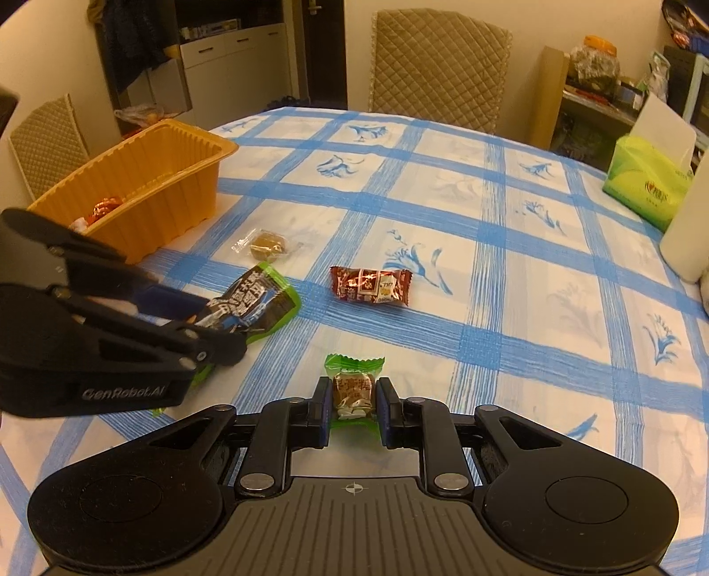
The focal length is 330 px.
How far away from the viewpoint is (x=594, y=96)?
1.811 ft

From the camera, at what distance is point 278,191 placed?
300 mm

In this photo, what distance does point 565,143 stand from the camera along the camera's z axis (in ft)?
2.85

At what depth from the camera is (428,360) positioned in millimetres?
181

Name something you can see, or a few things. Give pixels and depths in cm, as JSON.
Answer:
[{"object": "small green-wrapped candy", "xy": [353, 388], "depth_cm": 14.0}, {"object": "quilted chair", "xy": [439, 67], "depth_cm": 78.2}]

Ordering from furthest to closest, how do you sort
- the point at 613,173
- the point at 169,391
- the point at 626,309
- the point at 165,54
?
the point at 165,54, the point at 613,173, the point at 626,309, the point at 169,391

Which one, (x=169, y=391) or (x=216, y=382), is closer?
(x=169, y=391)

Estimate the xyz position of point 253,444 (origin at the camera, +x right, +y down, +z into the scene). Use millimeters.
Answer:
(-23, 32, 70)

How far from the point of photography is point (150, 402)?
0.10 meters

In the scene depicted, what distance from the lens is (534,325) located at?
193 mm

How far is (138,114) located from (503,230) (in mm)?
2337

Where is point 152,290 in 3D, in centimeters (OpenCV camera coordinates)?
(-10.8, -0.9, 15.4)

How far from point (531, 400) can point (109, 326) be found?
202mm

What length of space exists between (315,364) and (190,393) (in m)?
0.08

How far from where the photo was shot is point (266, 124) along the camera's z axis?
17.14 inches

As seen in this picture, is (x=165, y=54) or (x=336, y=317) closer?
(x=336, y=317)

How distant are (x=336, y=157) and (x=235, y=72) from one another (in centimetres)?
236.1

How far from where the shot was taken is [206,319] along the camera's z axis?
0.562ft
